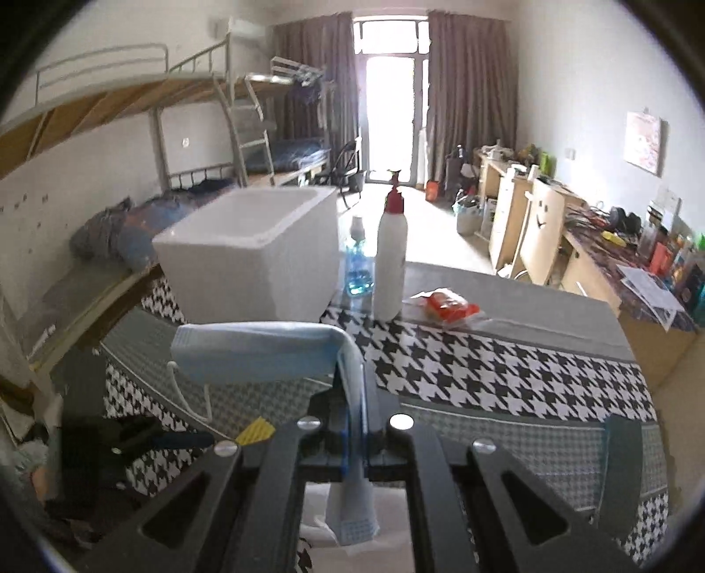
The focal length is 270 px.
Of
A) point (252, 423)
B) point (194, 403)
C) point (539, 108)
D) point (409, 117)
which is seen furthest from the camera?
point (409, 117)

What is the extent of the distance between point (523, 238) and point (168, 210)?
1811mm

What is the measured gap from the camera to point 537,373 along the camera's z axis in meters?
0.27

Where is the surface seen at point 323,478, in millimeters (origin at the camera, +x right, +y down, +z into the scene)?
(-8, 50, 64)

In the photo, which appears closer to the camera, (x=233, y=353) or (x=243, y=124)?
(x=233, y=353)

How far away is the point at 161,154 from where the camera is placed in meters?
1.76

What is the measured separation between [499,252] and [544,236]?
32.45 inches

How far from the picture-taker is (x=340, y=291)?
1.359 ft

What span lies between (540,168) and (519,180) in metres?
0.90

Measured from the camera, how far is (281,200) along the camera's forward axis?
33.7cm

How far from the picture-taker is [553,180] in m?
1.52

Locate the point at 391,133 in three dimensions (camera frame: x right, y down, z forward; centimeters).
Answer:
(53.4, -226.8, 314.1)

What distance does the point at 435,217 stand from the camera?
8.621 feet

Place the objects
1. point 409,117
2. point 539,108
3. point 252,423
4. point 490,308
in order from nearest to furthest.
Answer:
point 252,423, point 490,308, point 539,108, point 409,117

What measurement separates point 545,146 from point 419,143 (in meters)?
1.81

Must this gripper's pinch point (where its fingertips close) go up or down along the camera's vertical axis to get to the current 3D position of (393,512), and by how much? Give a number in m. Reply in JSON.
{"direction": "down", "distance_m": 0.112}

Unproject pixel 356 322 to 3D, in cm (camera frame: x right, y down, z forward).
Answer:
(0.5, 2.9, 36.0)

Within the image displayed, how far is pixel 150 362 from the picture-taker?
0.973 feet

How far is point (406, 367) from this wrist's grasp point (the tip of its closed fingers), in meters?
0.18

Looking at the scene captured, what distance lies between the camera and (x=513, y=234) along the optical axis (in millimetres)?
1490

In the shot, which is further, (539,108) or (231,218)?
(539,108)

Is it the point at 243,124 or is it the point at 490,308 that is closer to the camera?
the point at 490,308

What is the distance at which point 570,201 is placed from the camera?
1.20 metres

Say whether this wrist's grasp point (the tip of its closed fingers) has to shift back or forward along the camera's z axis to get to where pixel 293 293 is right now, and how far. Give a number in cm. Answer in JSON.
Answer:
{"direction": "forward", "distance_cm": 13.5}

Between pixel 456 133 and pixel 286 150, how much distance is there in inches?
84.57

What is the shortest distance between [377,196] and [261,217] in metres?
3.03

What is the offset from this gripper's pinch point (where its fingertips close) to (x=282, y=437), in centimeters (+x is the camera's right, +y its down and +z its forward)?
(-2.1, 0.2, -6.1)
